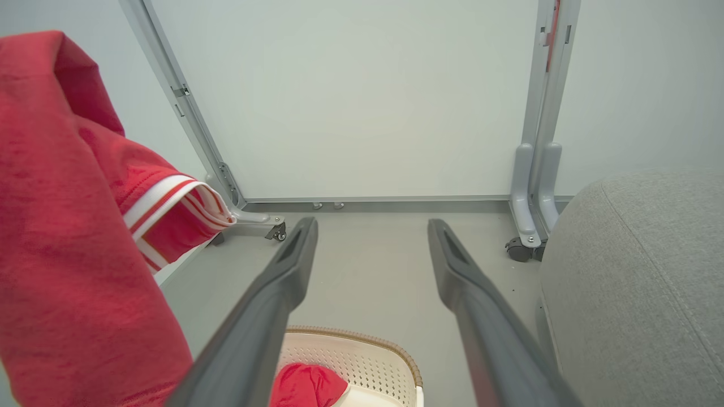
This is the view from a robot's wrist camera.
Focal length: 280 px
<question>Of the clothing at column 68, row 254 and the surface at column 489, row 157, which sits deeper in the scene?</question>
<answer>the surface at column 489, row 157</answer>
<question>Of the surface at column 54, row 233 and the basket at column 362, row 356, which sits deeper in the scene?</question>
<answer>the basket at column 362, row 356</answer>
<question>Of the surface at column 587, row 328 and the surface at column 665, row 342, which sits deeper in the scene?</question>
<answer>the surface at column 587, row 328</answer>
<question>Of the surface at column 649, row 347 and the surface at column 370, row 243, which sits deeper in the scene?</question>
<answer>the surface at column 370, row 243</answer>
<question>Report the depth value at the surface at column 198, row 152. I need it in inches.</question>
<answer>33.1in</answer>
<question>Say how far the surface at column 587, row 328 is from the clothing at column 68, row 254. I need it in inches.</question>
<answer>18.1in</answer>
